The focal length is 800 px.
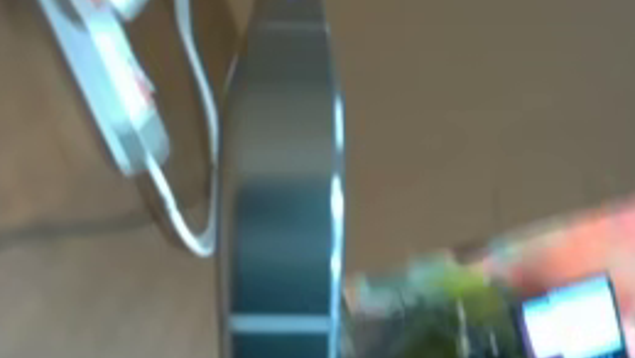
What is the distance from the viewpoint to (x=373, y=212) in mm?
1002

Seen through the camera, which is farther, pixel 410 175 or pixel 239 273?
pixel 410 175

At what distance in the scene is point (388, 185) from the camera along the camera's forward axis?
98.6cm

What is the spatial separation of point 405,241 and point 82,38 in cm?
60.0

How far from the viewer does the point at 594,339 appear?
2.55 meters

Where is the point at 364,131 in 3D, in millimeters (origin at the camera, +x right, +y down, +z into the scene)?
(55, -56, 960)

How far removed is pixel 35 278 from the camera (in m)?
0.41

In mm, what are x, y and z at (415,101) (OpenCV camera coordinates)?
(113, -89, 938)

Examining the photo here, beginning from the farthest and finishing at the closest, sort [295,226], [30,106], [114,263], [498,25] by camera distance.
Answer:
[498,25] → [114,263] → [30,106] → [295,226]

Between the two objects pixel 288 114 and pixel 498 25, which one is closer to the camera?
pixel 288 114

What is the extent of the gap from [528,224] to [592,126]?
14.2 centimetres

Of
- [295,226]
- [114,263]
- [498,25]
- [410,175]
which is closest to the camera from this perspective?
[295,226]

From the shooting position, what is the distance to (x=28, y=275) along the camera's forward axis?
0.40m

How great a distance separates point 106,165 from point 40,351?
15.8 cm

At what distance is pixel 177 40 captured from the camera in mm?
714

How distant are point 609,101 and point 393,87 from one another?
0.24m

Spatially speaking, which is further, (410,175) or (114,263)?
(410,175)

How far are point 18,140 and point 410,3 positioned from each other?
1.841 feet

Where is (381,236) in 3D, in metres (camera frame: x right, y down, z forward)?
(0.080, 0.074, 1.017)

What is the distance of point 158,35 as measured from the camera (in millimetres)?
671

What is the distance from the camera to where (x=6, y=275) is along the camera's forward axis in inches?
15.21

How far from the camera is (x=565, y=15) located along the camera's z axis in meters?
0.88

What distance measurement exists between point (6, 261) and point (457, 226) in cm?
69.3
